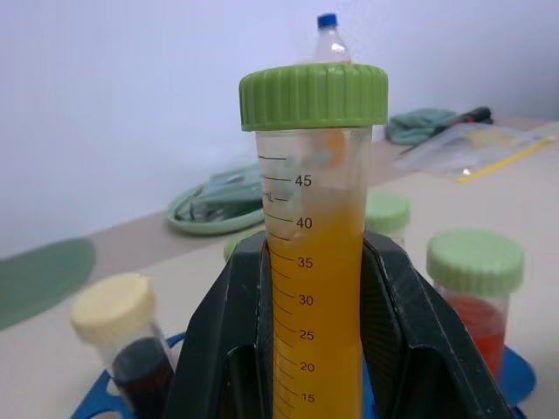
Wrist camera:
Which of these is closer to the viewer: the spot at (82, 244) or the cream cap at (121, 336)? cream cap at (121, 336)
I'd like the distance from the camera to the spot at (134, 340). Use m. 0.152
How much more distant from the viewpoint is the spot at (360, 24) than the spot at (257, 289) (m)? 0.558
